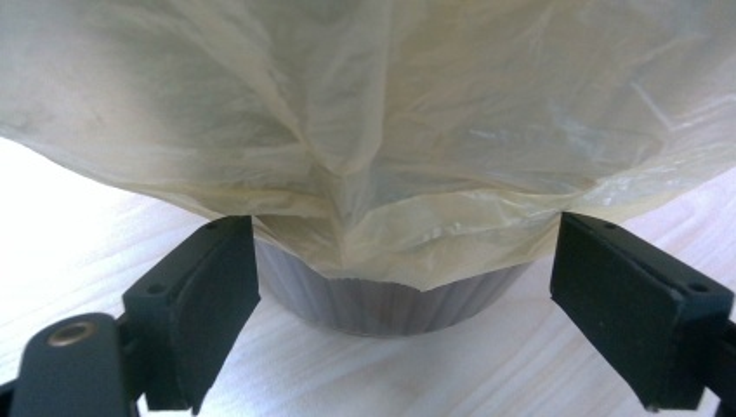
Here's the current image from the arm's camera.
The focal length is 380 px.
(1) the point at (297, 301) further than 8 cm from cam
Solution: Yep
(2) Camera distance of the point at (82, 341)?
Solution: Roughly 5.8 cm
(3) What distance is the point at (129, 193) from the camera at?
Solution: Roughly 22.4 cm
